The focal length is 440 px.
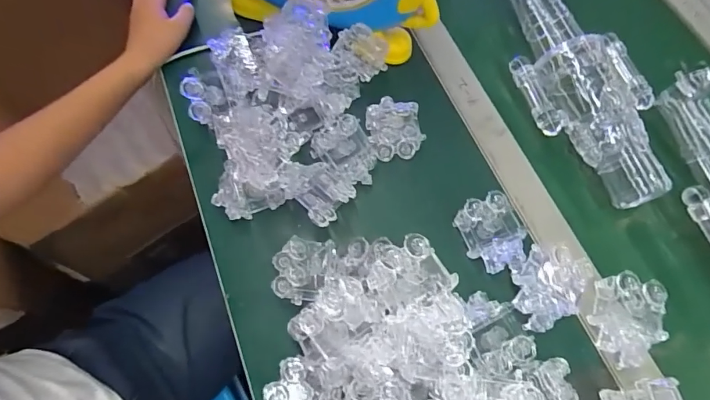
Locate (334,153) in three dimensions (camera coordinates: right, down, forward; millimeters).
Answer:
(-20, -47, 441)

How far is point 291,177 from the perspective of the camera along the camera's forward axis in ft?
1.339

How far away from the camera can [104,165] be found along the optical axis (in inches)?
41.32

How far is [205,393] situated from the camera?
1.991 feet

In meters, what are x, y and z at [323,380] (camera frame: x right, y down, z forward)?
(-0.025, 0.141, 0.341)

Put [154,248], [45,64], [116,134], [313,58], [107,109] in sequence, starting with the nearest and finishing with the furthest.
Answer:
[313,58] → [107,109] → [154,248] → [116,134] → [45,64]

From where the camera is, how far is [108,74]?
0.484 m

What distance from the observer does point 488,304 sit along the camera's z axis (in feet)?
1.282

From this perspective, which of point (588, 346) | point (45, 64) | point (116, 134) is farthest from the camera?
point (45, 64)

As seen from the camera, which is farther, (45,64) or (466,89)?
(45,64)

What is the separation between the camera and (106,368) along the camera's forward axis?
1.611 ft

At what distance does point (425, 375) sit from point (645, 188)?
283mm

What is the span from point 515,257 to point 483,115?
17.3 cm

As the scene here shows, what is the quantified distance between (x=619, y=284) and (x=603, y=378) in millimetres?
84

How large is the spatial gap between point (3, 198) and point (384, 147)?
400 millimetres

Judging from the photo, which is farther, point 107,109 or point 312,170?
point 107,109

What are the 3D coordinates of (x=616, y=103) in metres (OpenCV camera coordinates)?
(0.262, -0.097, 0.437)

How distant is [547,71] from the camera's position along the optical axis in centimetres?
48.0

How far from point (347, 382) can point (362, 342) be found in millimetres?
32

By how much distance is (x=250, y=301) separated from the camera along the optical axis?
41.0 centimetres

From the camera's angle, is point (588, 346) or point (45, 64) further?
point (45, 64)

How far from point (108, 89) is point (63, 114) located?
0.174 ft

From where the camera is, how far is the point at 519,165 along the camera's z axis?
0.463 meters
